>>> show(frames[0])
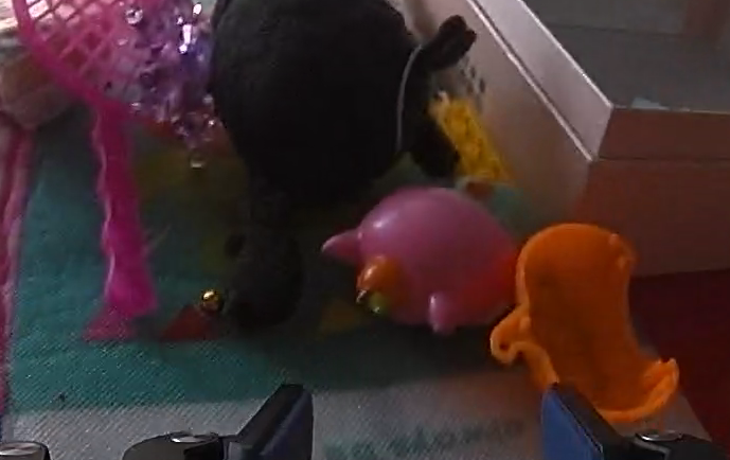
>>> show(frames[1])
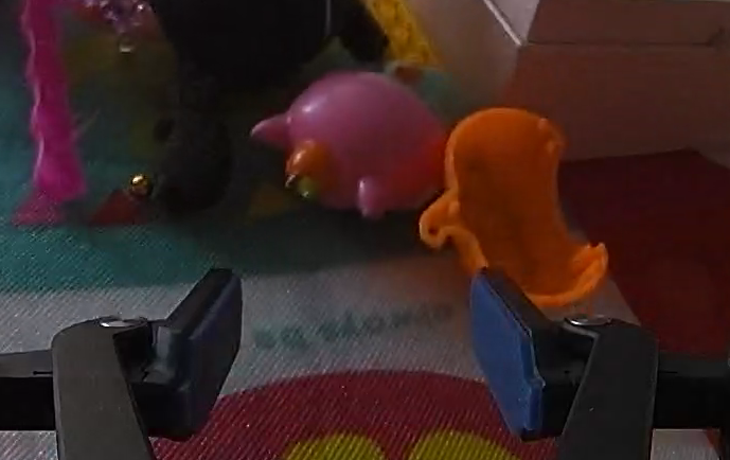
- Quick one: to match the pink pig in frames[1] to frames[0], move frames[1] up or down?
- Down
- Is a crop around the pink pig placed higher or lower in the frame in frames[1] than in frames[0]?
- Higher
